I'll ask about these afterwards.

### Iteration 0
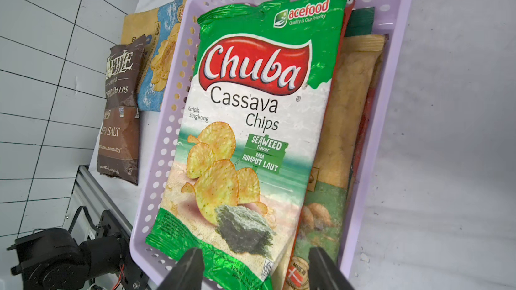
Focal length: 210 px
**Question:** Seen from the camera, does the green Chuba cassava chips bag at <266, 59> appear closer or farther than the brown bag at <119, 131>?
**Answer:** Closer.

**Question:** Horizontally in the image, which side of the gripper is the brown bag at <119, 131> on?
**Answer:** Left.


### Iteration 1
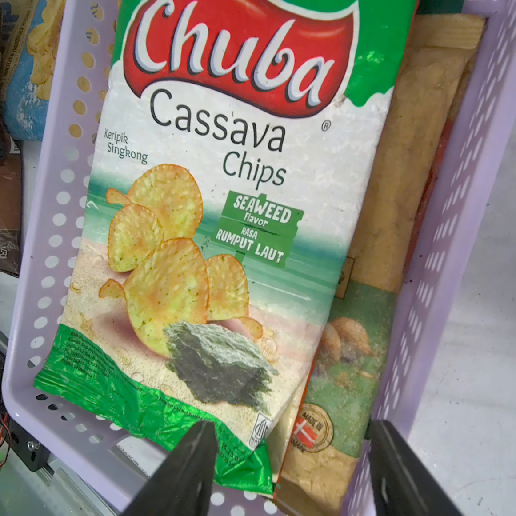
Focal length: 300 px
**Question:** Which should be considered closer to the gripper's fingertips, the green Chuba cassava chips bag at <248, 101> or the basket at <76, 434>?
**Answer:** The green Chuba cassava chips bag.

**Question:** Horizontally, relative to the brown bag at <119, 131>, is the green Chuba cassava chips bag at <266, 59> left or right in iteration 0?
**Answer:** Right.

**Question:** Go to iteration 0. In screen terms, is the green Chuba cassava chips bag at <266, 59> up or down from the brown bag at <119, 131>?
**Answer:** Up.

